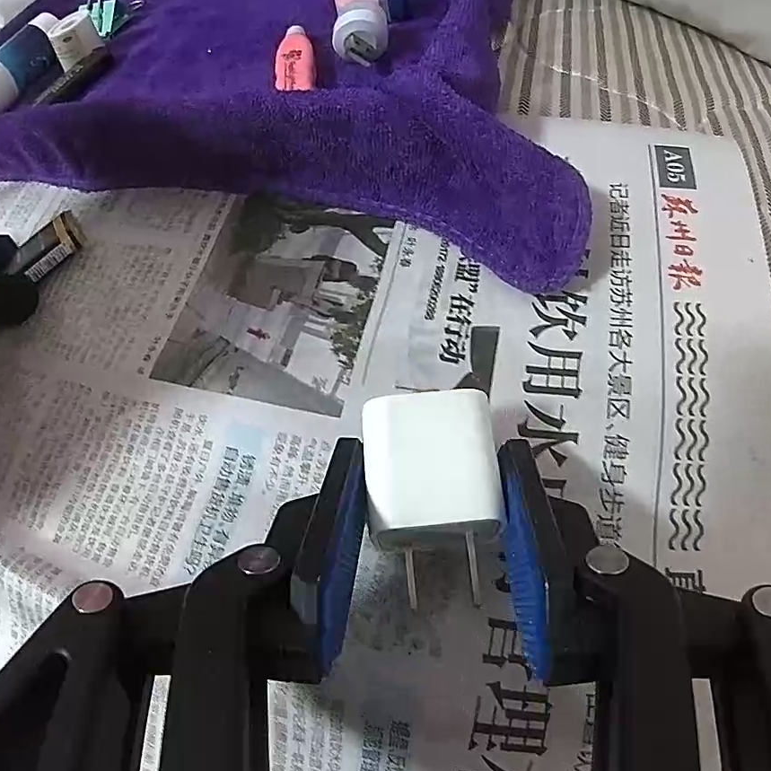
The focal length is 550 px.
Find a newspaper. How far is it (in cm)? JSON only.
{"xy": [184, 383], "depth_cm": 14.3}
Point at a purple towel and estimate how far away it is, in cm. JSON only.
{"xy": [408, 140], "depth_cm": 14.8}
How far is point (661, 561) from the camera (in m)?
0.108
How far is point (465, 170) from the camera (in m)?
0.145
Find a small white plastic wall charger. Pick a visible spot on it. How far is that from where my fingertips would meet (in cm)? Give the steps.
Where the fingertips would meet: pixel (437, 467), depth ≈ 12.9 cm
Small white plastic wall charger: pixel (428, 448), depth ≈ 10.7 cm
Ahead = object depth - fingertip depth = 10.7 - 12.9 = -2.2 cm
Right of the fingertips ≈ -0.2 cm
Down from the fingertips ≈ -1.0 cm
Total distance = √(ahead² + right² + down²) = √((-2.2)² + (-0.2)² + (-1.0)²) = 2.4 cm
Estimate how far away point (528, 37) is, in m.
0.235
